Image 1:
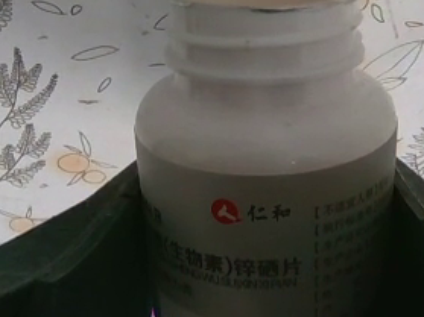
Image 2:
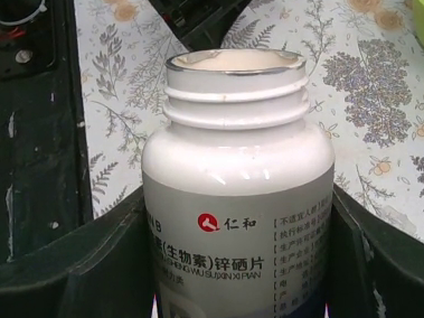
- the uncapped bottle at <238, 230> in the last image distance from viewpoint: 9.8 cm.
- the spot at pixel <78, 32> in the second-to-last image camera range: 16.0 cm.
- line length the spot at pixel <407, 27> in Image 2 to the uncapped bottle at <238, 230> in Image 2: 44.5 cm.
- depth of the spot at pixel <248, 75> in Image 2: 9.1 cm.
